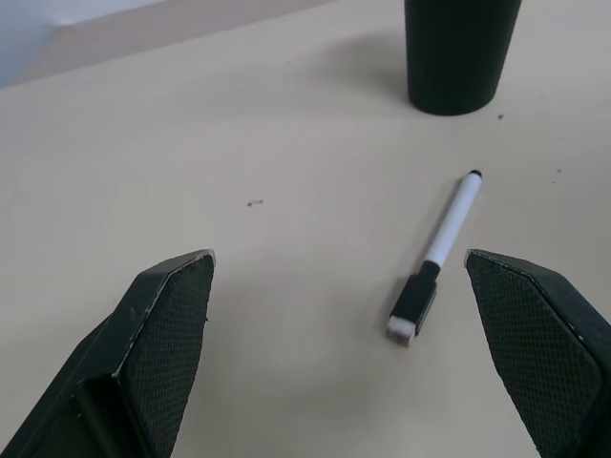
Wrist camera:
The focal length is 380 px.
- Say the depth of the spot at (158,346). In cm, please.
= 6.7
- Say the depth of the white marker at (438,256). In cm, please.
= 16.9
- Say the depth of the spot at (393,320). In cm, please.
= 15.0
- Say the depth of the spot at (140,330). In cm, please.
= 6.2
- Say the depth of the spot at (130,328). In cm, please.
= 6.3
- Say the depth of the spot at (374,411). In cm, please.
= 11.8
